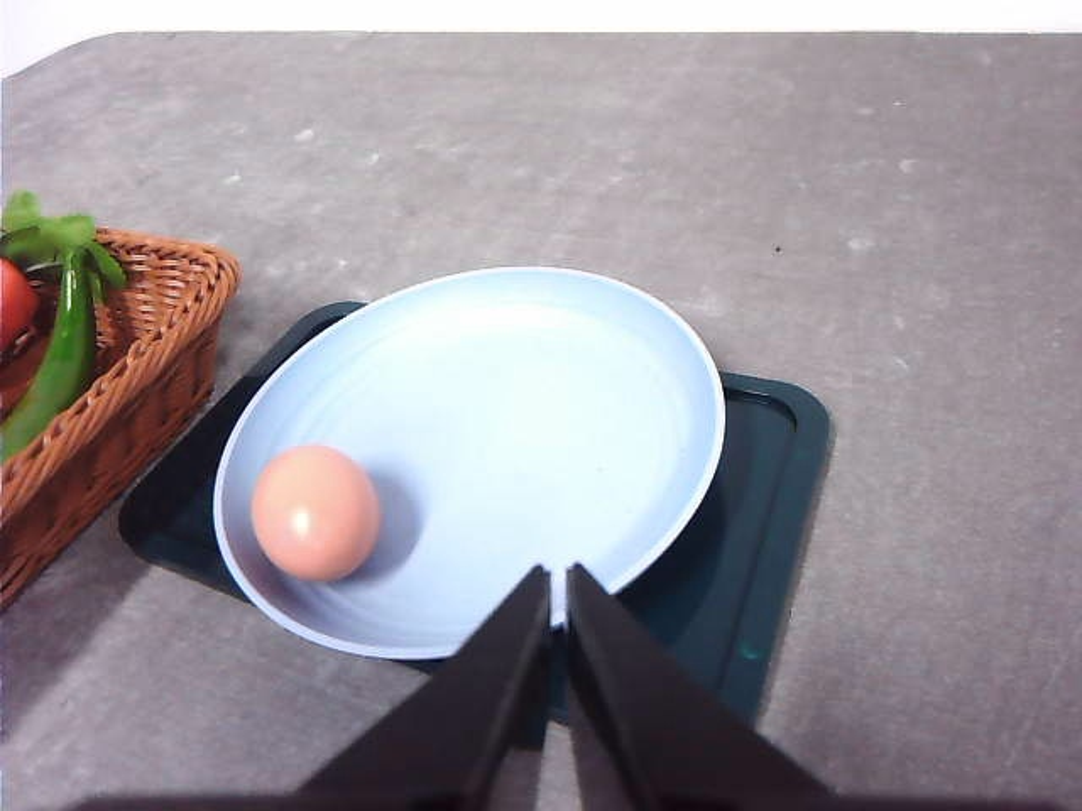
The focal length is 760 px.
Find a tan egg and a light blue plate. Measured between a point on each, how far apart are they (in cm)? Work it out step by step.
Tan egg: pixel (316, 512), depth ≈ 26.0 cm
Light blue plate: pixel (526, 440), depth ≈ 31.9 cm
Gap across the image ≈ 7.2 cm
Depth gap = 31.9 - 26.0 = 5.9 cm
Straight-line distance = √(gap across the image² + depth gap²) = √(7.2² + 5.9²) = 9.3 cm
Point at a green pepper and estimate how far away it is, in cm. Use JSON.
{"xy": [66, 347], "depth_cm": 35.7}
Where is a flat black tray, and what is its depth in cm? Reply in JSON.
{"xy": [770, 509], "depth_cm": 28.2}
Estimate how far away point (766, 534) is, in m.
0.27
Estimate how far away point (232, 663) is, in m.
0.27
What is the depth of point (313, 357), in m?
0.34
